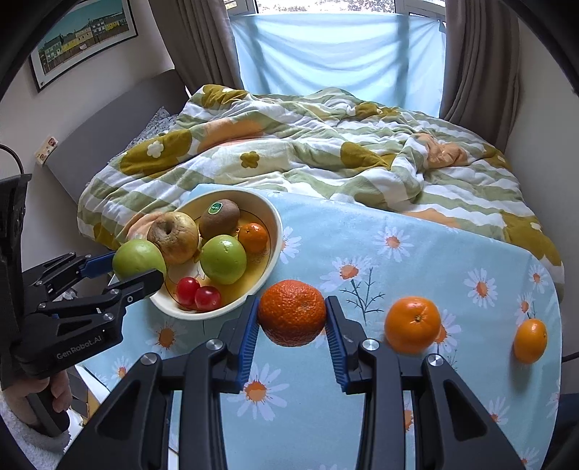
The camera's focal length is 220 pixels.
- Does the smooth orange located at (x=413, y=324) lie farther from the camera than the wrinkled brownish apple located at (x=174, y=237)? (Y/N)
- N
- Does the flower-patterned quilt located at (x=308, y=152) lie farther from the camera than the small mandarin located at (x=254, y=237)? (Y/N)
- Y
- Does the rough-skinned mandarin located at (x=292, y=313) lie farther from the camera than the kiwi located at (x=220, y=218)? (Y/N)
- N
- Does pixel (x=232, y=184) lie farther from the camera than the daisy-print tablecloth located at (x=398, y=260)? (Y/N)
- Y
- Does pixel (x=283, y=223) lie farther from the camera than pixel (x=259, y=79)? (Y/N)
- N
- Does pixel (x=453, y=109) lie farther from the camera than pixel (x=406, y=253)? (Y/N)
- Y
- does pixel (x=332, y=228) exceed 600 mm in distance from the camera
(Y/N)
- N
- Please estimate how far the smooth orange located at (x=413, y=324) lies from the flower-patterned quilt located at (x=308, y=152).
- ~626 mm
